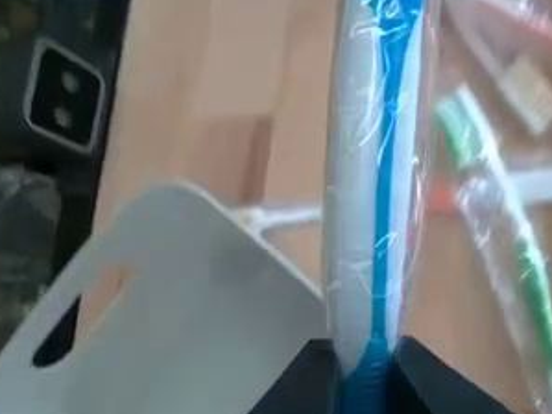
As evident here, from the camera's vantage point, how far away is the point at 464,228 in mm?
237

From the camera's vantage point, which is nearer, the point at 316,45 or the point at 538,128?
the point at 538,128

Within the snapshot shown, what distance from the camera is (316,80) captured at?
0.289 m

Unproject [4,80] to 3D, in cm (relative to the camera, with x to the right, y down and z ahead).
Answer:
(-12.8, -5.9, 29.5)

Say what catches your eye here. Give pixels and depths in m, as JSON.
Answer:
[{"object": "white bin", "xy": [150, 352], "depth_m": 0.284}]

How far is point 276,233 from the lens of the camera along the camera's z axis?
275mm

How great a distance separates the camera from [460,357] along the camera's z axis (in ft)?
0.758

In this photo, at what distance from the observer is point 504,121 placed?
0.245 metres

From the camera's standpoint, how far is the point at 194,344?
0.277m

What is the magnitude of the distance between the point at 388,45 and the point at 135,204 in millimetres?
134

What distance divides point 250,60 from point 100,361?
16.1 centimetres

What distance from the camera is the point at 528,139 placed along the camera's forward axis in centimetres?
23.9

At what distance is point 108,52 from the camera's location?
33.6cm

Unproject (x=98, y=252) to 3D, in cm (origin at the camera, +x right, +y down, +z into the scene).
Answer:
(-6.1, 1.6, 20.9)

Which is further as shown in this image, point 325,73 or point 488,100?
point 325,73

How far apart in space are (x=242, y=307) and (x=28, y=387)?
93mm

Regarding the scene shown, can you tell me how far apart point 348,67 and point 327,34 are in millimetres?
208
